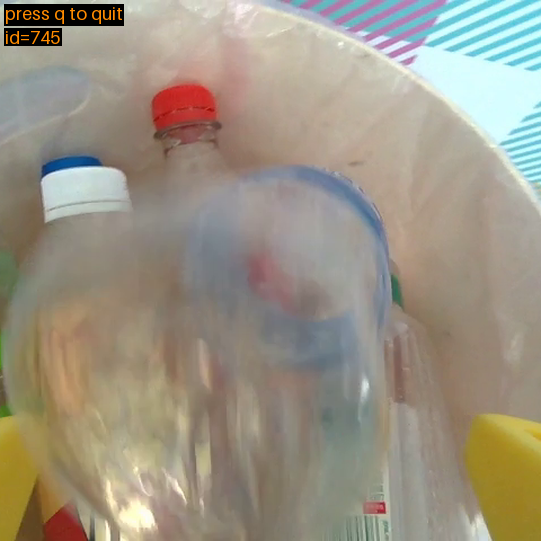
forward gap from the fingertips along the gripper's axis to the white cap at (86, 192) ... 8.2 cm
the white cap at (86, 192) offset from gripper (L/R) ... left by 5.7 cm
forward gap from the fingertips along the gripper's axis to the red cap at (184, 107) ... 14.8 cm
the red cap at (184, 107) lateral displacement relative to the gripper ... left by 2.9 cm
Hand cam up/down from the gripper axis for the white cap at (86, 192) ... up
